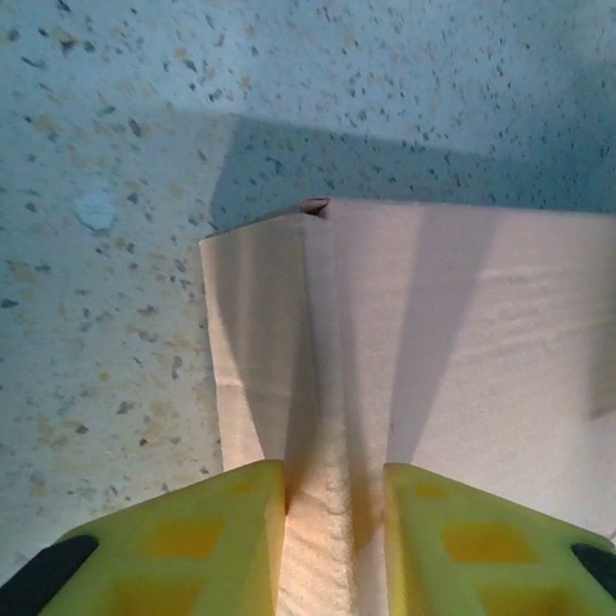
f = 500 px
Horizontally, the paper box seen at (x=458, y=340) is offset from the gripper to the right.
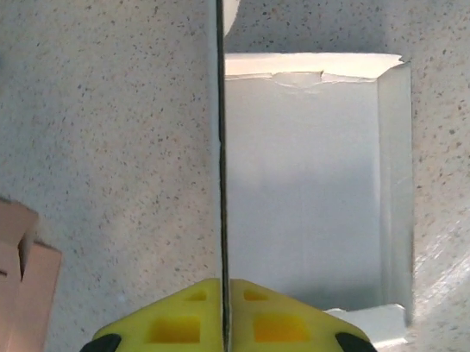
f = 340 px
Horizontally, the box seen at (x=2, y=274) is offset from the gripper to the left.
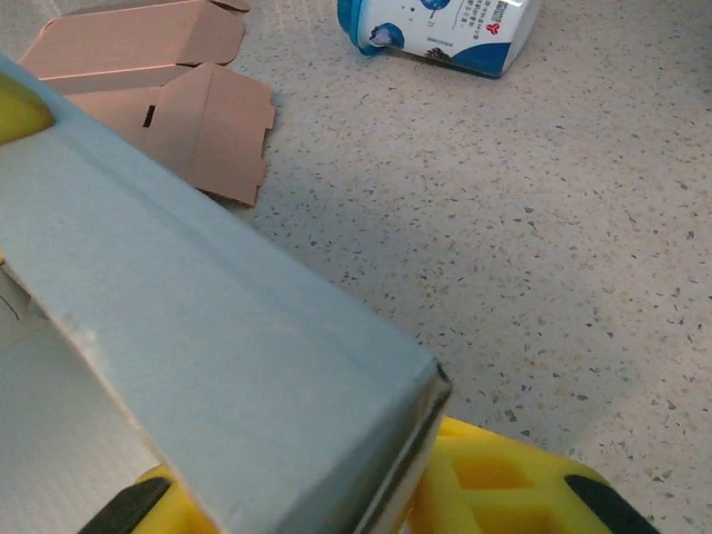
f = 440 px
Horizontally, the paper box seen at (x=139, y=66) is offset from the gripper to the left.
